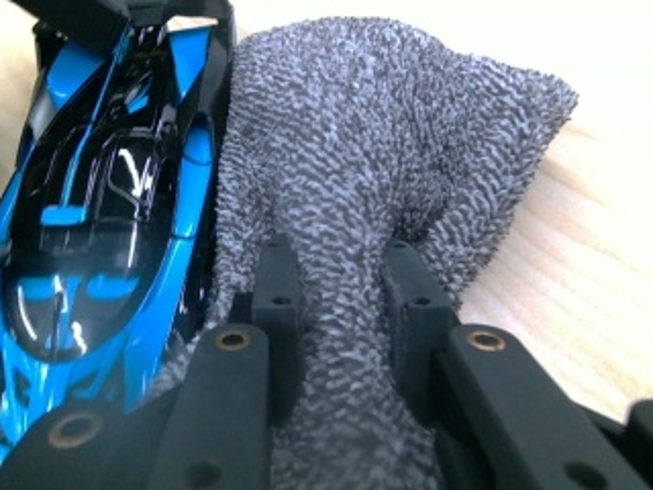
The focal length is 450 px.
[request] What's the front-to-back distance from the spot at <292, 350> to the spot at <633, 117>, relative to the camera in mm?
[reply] 82
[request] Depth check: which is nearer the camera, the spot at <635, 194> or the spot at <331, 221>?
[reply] spot at <331, 221>
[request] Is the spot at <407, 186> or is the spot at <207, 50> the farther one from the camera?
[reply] spot at <207, 50>
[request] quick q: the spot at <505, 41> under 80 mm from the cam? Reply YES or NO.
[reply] NO
